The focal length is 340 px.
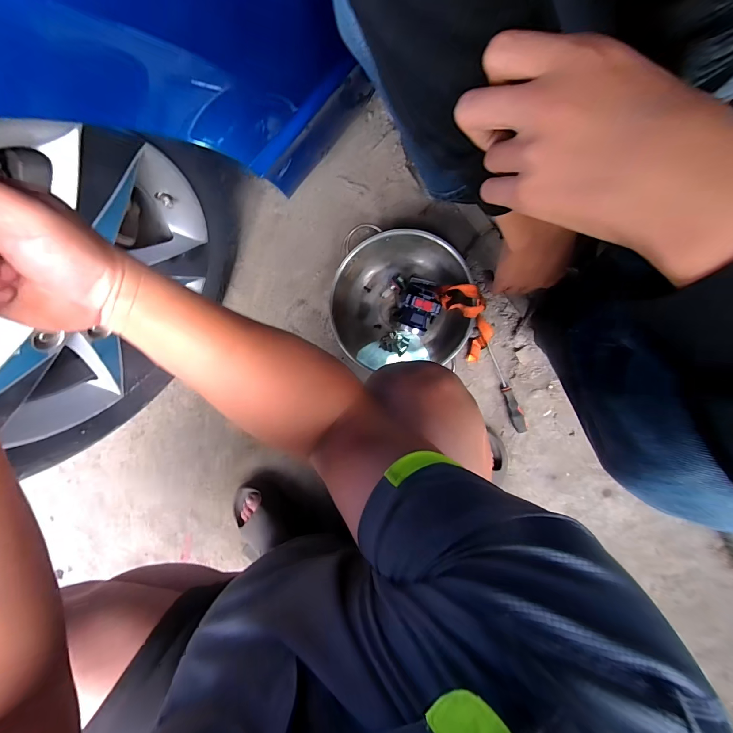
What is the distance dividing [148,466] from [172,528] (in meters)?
0.15

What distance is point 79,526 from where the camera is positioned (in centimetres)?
79.5

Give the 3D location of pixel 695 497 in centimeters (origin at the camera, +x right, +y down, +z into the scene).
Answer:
(20.3, 8.0, 21.2)

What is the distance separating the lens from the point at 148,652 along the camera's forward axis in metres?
0.40

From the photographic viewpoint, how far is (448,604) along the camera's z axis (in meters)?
0.18

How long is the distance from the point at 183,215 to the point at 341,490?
19.63 inches

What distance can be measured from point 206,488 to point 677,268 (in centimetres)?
85.3

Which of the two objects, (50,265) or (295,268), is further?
(295,268)

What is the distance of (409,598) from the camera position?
0.640 feet

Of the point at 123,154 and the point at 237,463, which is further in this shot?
the point at 237,463

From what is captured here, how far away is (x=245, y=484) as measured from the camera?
2.425 feet

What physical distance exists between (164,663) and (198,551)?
42.2 centimetres

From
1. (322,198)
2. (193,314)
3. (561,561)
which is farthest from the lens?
(322,198)

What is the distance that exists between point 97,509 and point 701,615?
135.1 centimetres

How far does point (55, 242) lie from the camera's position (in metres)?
0.21

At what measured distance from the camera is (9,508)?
0.730 ft

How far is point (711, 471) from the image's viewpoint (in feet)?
0.65

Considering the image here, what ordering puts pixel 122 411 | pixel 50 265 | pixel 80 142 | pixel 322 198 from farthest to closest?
pixel 322 198, pixel 122 411, pixel 80 142, pixel 50 265

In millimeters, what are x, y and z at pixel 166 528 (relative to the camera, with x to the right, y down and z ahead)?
(-456, 368, 783)

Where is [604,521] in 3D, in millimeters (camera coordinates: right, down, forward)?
(478, 310, 690)

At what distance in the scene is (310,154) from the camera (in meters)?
0.45

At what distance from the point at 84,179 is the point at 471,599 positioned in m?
0.52
